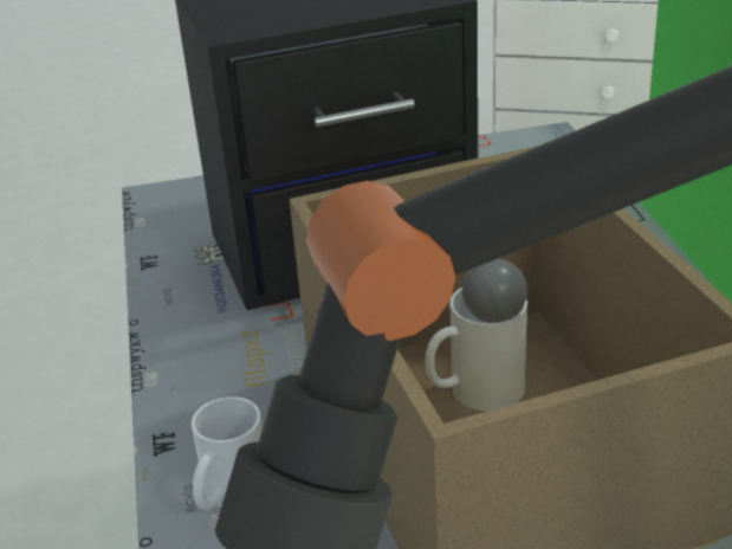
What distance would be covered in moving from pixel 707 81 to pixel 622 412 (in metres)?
0.42

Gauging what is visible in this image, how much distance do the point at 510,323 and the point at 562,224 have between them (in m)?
0.60

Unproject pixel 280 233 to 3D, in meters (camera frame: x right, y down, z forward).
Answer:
(-0.101, -0.049, 1.285)

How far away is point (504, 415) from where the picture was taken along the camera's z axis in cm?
81.4

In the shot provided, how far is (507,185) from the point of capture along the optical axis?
19.51 inches

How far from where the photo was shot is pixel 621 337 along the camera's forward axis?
3.615 ft

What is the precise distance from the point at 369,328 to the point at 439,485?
34.9 cm

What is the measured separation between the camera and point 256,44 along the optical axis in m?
1.17

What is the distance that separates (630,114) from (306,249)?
2.057ft

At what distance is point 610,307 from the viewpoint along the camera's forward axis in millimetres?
1109

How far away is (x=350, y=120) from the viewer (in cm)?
120.0

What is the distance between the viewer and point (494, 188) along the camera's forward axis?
0.50 m

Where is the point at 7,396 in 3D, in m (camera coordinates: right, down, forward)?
(-0.783, 0.268, 2.367)

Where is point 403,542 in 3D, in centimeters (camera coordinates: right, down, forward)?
(3.4, 24.2, 97.3)

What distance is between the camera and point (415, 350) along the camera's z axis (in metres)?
1.25

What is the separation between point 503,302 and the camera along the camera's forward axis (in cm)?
106.9

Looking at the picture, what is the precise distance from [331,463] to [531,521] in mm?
422

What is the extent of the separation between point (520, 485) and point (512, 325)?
0.27 meters
